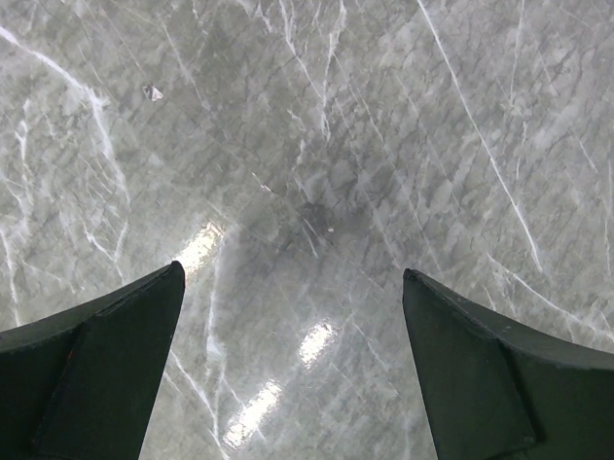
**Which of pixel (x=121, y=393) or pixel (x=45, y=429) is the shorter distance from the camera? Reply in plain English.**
For pixel (x=121, y=393) versus pixel (x=45, y=429), closer to the camera is pixel (x=45, y=429).

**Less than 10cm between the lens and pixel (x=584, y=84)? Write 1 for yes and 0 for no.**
0

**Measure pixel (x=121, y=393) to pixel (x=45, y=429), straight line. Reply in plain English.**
The estimated distance from pixel (x=45, y=429) to pixel (x=121, y=393) is 2.8cm.

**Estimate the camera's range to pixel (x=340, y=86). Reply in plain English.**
The distance from the camera to pixel (x=340, y=86) is 28.5cm.

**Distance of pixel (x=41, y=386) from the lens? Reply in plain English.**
From where the picture was taken, pixel (x=41, y=386) is about 7.0cm away.

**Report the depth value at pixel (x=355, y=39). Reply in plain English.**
The z-distance from the camera to pixel (x=355, y=39) is 28.6cm.

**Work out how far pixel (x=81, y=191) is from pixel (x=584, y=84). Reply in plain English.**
Going straight from pixel (x=81, y=191) to pixel (x=584, y=84) covers 39.7cm.

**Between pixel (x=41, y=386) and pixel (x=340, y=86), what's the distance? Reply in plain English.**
Straight-line distance, pixel (x=41, y=386) to pixel (x=340, y=86): 26.5cm.

